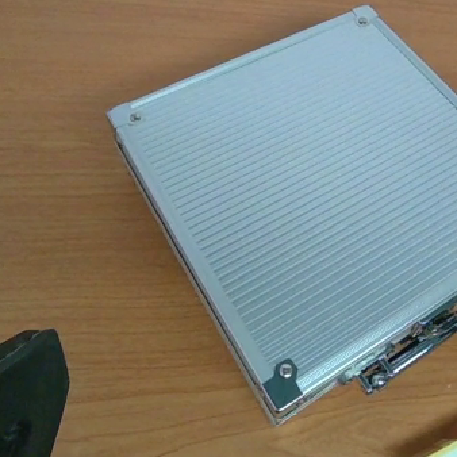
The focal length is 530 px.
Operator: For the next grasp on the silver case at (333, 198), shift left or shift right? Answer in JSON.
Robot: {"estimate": "right"}
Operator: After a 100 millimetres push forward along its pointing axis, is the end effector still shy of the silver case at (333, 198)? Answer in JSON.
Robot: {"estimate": true}
